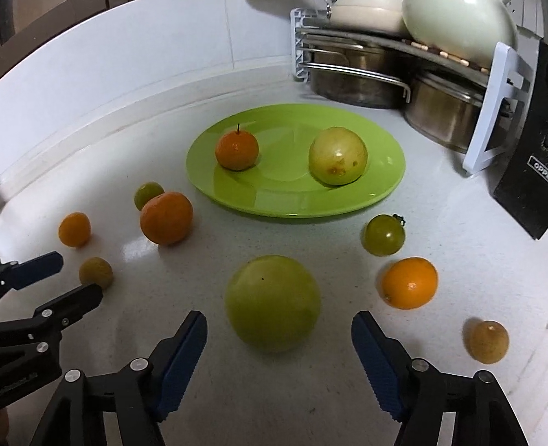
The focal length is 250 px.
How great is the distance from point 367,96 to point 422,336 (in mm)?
356

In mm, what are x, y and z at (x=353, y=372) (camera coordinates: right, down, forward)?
(42, 79, 112)

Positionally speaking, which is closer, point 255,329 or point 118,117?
point 255,329

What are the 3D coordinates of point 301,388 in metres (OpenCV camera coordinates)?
(0.014, 0.085, 0.109)

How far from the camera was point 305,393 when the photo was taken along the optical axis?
0.349 feet

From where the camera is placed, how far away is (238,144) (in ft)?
0.702

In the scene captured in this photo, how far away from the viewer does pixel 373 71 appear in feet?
1.017

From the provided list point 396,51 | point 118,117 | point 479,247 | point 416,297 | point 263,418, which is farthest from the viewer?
point 118,117

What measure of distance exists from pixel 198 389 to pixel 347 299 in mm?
102

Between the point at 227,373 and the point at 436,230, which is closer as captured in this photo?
the point at 227,373

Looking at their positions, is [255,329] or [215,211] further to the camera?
[215,211]

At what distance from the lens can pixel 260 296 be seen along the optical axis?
10.5cm

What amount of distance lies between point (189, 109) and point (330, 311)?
408 mm

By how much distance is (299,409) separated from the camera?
100 millimetres

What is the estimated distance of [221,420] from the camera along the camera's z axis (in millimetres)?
97

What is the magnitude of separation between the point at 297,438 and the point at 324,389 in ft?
0.099

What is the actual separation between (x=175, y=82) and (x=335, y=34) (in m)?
0.290

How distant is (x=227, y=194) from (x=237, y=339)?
0.109 metres

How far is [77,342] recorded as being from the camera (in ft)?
0.410

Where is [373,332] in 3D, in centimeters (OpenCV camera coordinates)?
(3.8, 4.1, 8.4)

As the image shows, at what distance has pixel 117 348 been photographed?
0.410 feet

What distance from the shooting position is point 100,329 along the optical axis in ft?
0.439

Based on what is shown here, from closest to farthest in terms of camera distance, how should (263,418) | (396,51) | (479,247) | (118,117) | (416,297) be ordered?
(263,418), (416,297), (479,247), (396,51), (118,117)
